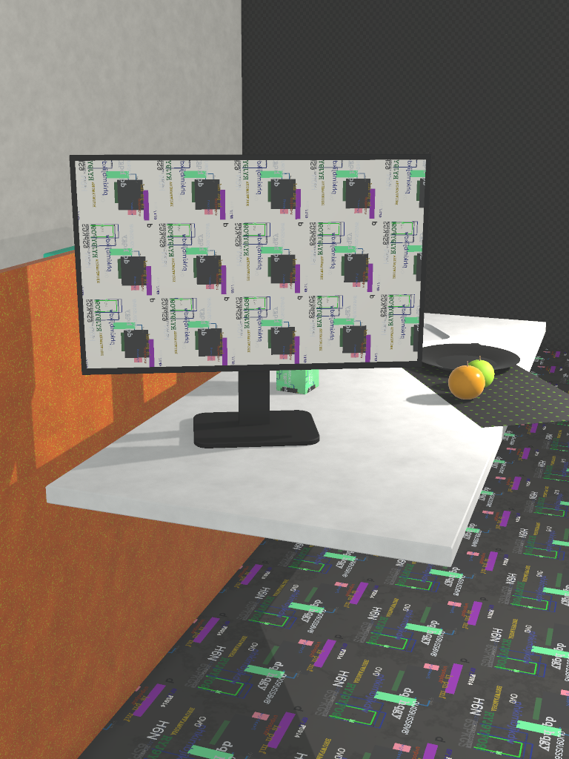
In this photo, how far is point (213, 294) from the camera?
1652 millimetres

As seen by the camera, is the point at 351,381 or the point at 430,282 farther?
the point at 430,282

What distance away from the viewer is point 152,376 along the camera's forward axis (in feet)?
6.84

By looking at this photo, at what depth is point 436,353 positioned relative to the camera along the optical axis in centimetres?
222.0

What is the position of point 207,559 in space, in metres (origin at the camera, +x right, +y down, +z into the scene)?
(-0.198, 0.464, 2.486)

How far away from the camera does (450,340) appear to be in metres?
2.34

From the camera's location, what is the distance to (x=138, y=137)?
16.394 feet

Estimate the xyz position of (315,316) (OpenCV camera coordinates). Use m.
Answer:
(0.054, -0.111, 1.680)

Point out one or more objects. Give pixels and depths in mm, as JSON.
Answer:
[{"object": "plate", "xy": [467, 353], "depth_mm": 2237}]

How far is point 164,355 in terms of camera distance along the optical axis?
1.67m

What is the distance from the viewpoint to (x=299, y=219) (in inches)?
64.17

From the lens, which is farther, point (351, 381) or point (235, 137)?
point (235, 137)

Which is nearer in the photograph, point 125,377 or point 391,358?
point 391,358

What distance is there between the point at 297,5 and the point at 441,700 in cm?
431.8

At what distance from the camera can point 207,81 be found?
17.787ft

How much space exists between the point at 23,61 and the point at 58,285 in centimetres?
295.1

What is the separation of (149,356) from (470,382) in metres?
0.64

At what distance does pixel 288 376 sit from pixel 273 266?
35.8cm
